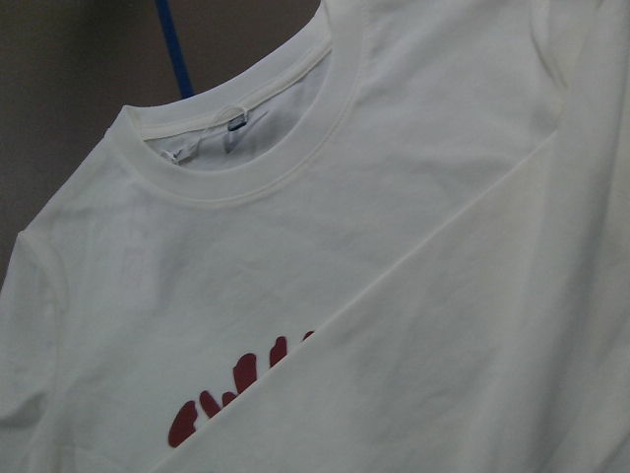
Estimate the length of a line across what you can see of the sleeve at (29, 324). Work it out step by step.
Actual size ≈ 16.2 cm
Endpoints: (29, 236), (29, 451)
Size in pixels = 451 - 236 = 215 px
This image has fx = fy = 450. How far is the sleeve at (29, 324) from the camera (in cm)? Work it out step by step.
Distance = focal length × actual size / size in pixels = 450 × 16.2 / 215 = 33.9 cm
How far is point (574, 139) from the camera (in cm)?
23.8
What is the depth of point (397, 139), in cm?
27.0
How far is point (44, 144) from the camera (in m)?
0.369
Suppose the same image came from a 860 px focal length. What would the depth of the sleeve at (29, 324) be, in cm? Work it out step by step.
Distance = focal length × actual size / size in pixels = 860 × 16.2 / 215 = 64.8 cm
